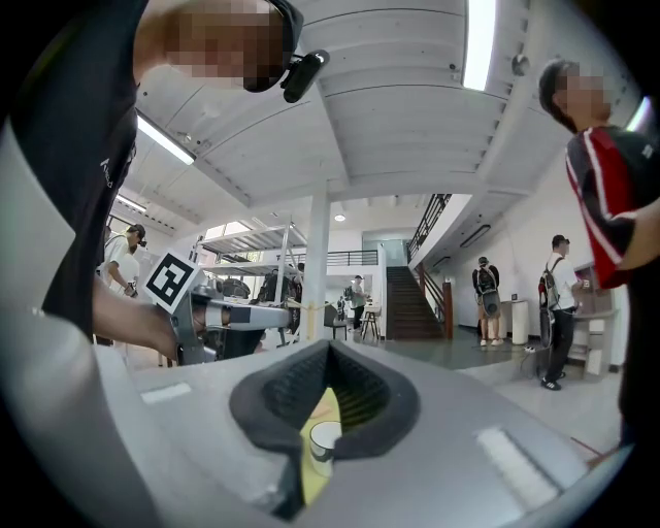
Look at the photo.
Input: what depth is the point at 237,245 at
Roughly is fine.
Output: 2.4 metres
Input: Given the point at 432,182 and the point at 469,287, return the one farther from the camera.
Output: the point at 469,287
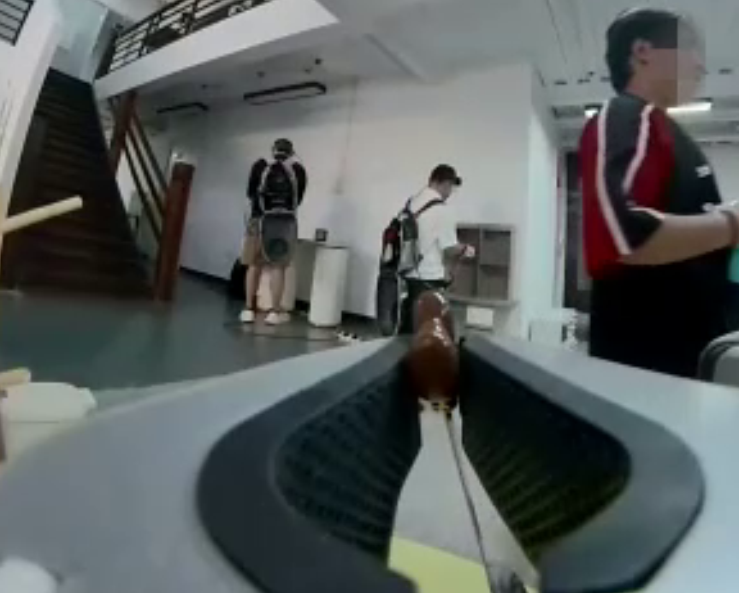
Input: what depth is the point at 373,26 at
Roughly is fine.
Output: 2.6 metres
